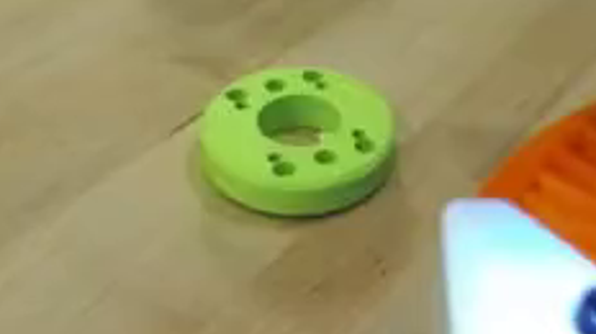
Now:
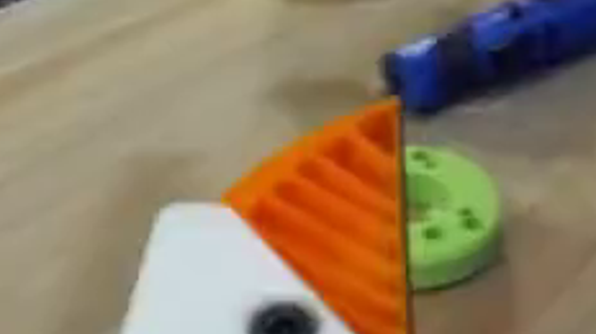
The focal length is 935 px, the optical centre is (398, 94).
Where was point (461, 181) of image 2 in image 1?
[352, 102]
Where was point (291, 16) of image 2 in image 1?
out of view
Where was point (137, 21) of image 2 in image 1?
out of view
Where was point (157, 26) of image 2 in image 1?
out of view
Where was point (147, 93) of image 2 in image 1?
[14, 12]
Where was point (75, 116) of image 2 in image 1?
out of view
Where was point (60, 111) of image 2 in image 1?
out of view
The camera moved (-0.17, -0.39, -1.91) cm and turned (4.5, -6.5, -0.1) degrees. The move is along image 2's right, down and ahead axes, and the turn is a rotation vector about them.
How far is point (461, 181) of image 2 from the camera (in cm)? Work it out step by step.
In image 1: (352, 102)
Lens distortion: small
Without the rotation = (352, 102) rotated by (-4.5, 6.5, 0.1) degrees = (458, 176)
Disparity in y = 176 - 181 = -5 px, too small to triangulate
Depth by eye ≈ 45.5 cm
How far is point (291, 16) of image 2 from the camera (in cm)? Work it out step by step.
In image 1: out of view, so can't triangulate
Depth by eye ≈ 64.9 cm
